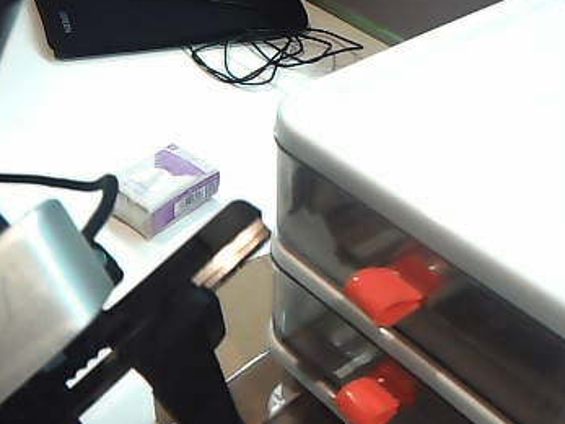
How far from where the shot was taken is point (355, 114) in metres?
0.230

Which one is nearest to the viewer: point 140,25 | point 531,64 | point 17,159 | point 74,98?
point 531,64

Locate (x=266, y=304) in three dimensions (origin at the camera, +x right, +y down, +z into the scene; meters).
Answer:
(-0.008, 0.048, 0.382)

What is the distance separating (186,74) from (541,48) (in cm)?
51.9

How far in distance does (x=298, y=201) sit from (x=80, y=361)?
8.4cm

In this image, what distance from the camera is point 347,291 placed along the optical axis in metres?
0.218

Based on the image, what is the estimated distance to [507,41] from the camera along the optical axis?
27.7 cm

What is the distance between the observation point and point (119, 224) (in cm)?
56.5

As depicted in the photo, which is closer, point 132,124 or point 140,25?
point 132,124

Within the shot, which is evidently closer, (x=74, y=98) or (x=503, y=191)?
(x=503, y=191)

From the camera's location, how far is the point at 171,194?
0.548 metres

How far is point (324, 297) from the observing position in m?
0.249

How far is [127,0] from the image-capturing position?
2.707 feet

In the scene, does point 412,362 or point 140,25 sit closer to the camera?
point 412,362

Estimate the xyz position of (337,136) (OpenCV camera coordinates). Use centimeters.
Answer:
(1.7, -2.3, 22.1)

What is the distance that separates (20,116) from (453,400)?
1.832 ft

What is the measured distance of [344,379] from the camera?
26.6 cm

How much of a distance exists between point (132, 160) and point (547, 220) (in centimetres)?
47.9

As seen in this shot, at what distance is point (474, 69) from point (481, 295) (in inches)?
3.96

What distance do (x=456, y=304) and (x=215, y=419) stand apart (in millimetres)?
72

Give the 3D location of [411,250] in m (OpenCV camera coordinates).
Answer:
(0.036, 0.011, 0.206)

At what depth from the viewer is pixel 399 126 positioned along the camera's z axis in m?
0.227

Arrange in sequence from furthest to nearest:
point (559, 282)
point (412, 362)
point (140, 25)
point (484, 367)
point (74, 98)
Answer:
point (140, 25)
point (74, 98)
point (412, 362)
point (484, 367)
point (559, 282)
